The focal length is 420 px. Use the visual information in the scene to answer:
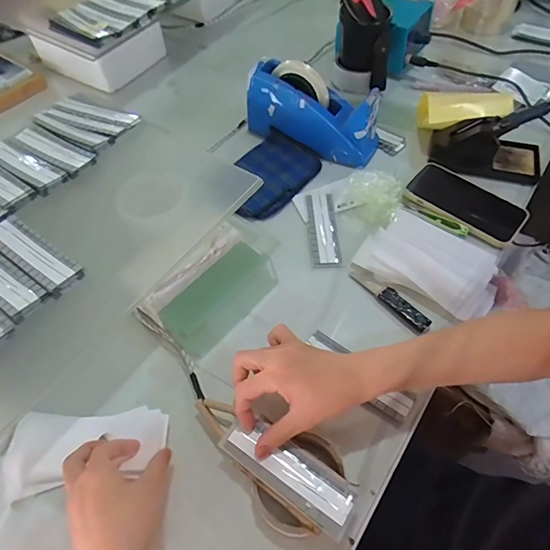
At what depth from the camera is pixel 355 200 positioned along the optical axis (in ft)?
2.023

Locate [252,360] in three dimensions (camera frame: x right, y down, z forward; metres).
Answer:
(-0.022, 0.084, 0.407)

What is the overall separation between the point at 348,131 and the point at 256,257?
0.856ft

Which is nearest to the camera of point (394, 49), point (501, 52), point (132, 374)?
point (132, 374)

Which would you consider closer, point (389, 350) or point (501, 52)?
point (389, 350)

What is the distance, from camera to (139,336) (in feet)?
1.679

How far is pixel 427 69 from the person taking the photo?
786 mm

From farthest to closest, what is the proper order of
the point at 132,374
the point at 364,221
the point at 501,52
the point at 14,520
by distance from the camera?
the point at 501,52
the point at 364,221
the point at 132,374
the point at 14,520

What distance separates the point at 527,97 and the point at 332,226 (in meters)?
0.475

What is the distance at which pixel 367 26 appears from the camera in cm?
66.5

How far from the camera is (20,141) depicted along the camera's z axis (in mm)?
568

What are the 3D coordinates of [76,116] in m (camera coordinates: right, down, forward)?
(-0.284, -0.226, 0.595)

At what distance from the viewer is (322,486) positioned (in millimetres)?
378

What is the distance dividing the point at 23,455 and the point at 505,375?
48.0 centimetres

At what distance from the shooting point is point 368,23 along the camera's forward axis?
0.664m

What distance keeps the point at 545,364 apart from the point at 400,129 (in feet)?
1.537

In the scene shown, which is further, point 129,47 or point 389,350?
point 129,47

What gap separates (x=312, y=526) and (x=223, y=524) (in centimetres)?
8.8

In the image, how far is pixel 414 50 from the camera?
776 mm

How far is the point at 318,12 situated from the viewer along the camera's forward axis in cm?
86.8

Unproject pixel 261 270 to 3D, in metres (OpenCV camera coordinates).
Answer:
(-0.017, -0.006, 0.528)

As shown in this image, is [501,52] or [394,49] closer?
[394,49]

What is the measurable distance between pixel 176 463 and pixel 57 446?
119mm
